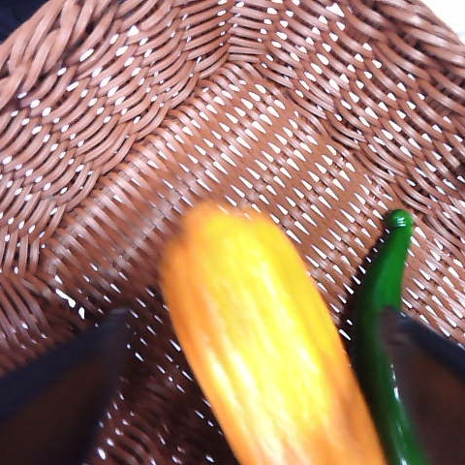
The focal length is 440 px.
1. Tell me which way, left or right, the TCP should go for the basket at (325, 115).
right
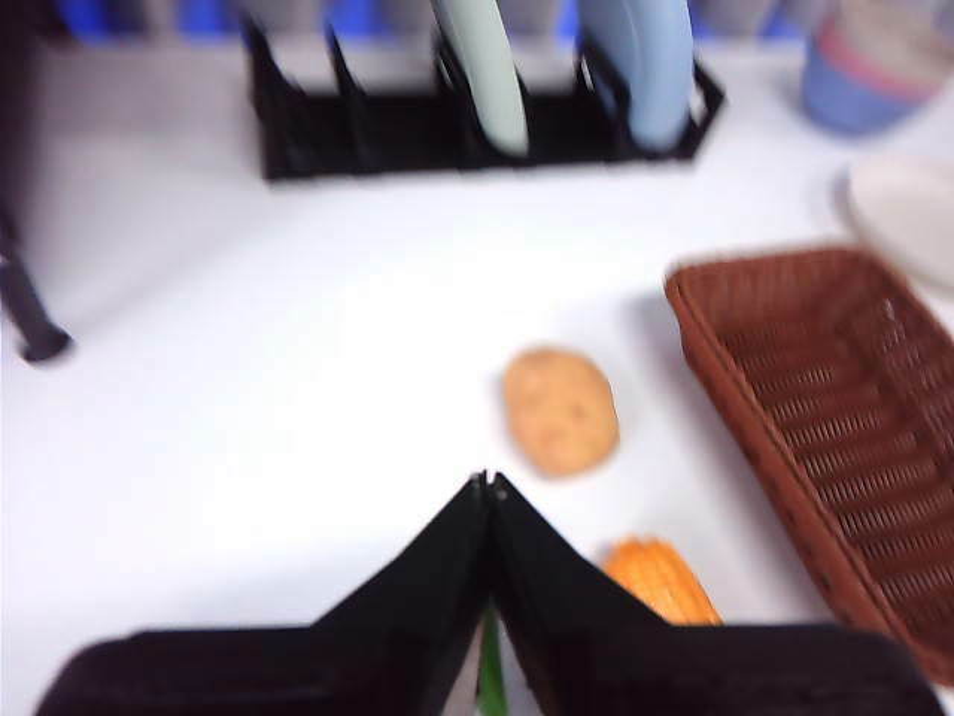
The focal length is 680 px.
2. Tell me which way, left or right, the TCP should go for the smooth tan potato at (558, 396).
right
